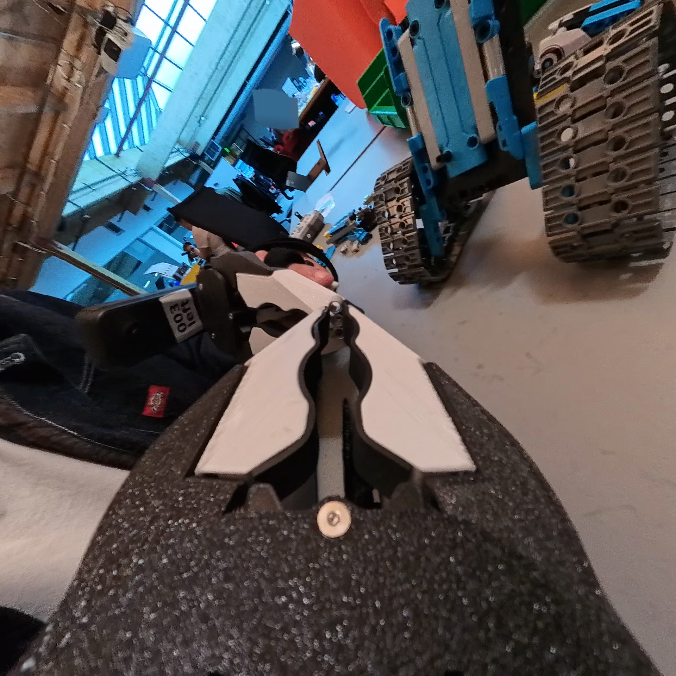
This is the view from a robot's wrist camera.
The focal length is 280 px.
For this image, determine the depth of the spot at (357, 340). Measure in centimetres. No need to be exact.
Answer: 11
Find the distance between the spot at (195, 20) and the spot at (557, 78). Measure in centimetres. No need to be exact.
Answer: 733
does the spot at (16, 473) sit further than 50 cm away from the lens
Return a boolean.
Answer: False
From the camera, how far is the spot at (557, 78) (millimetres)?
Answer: 126
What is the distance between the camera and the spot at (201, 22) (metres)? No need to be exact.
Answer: 4.73
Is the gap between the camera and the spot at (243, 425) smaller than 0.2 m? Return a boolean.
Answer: True
